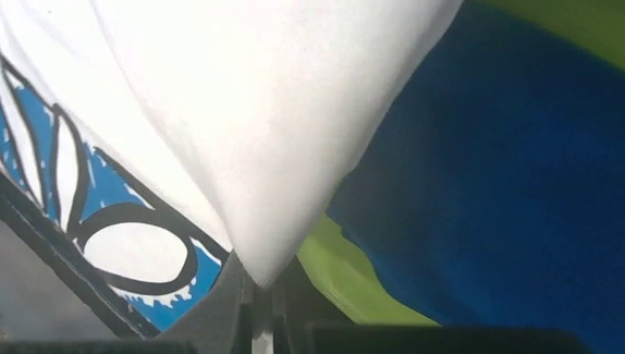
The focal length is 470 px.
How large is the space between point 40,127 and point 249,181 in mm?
147

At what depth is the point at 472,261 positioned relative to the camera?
0.833 ft

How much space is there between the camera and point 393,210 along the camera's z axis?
0.265 metres

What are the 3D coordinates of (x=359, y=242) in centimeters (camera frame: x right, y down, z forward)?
(2.7, 3.8, 27.2)

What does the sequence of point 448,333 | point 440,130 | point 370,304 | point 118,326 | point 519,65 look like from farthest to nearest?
point 118,326
point 370,304
point 440,130
point 519,65
point 448,333

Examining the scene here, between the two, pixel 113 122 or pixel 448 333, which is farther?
pixel 113 122

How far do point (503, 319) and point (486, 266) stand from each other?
0.105 ft

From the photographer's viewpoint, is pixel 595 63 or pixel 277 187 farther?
pixel 595 63

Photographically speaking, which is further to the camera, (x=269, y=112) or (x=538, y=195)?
(x=538, y=195)

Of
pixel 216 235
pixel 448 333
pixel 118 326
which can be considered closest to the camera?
pixel 448 333

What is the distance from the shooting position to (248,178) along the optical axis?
0.125 meters

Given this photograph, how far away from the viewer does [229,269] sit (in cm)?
11.6

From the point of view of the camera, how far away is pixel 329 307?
9.3 centimetres

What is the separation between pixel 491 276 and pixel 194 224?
6.22 inches

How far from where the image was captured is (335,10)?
0.374 ft

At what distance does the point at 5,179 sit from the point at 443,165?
58.1cm

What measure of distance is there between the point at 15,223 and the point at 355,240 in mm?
568

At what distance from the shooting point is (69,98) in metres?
0.200

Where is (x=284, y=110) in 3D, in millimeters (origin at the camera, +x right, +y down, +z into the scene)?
(-7, -17, 123)

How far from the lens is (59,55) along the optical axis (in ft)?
0.646

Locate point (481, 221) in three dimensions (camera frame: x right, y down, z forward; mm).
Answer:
(84, 23, 243)

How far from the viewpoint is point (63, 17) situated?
190 millimetres

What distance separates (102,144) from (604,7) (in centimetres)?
20.0
